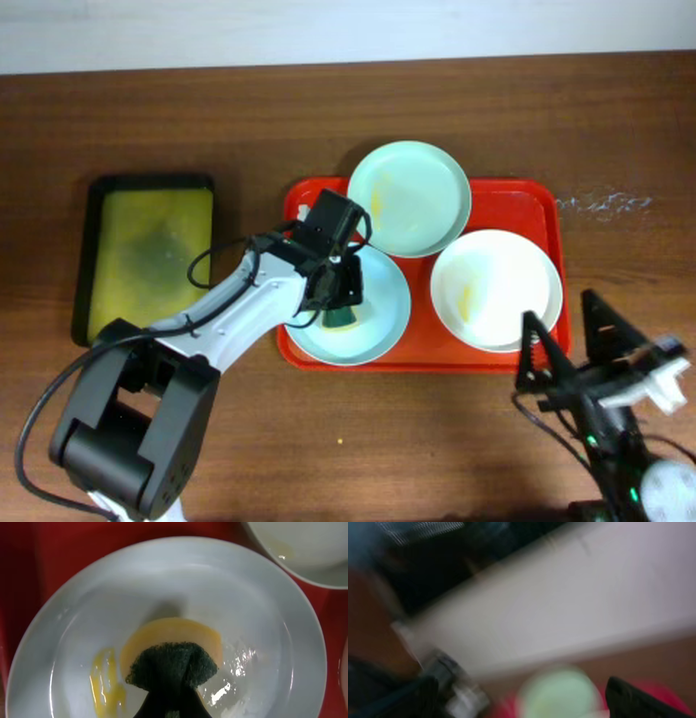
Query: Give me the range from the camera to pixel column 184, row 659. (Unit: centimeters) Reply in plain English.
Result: It's 8.2 centimeters away.
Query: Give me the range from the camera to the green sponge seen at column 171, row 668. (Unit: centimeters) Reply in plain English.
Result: It's 7.9 centimeters away.
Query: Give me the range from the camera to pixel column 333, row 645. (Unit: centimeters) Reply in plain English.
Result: It's 14.4 centimeters away.
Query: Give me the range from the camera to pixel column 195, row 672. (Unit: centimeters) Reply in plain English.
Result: It's 8.0 centimeters away.
